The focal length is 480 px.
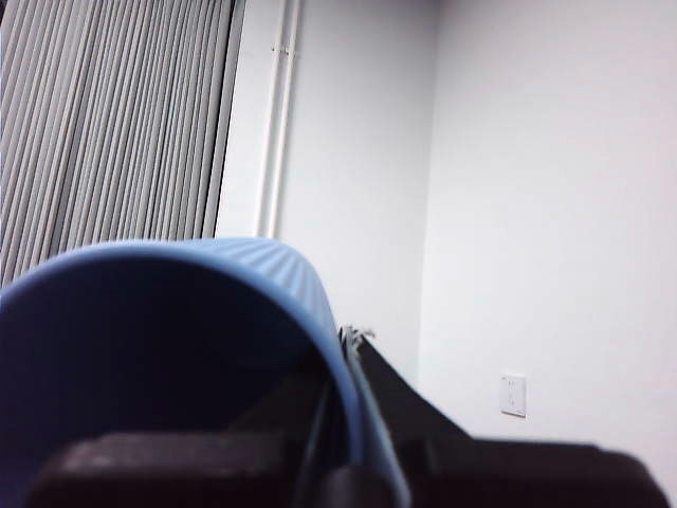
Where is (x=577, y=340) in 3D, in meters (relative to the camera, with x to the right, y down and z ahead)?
(0.493, 0.189, 1.027)

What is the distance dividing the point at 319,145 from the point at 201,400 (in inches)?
58.05

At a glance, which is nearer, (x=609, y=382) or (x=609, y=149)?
(x=609, y=382)

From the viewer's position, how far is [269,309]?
0.20 metres

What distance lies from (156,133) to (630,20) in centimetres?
133.2

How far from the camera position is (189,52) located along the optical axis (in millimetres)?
1616

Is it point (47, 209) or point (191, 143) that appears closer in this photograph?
point (47, 209)

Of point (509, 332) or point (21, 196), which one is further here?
point (21, 196)

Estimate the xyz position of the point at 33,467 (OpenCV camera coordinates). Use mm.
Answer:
(-75, 51, 114)

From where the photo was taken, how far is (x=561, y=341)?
3.503ft

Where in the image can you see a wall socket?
[513, 395]

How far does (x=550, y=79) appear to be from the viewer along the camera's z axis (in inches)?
48.46

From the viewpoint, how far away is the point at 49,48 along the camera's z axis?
57.47 inches

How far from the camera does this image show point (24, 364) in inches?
4.49

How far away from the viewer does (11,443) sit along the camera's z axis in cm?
11.0

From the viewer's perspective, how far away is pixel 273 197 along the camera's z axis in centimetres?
149.9

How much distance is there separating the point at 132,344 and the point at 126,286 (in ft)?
0.07

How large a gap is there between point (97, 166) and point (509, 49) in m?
1.28
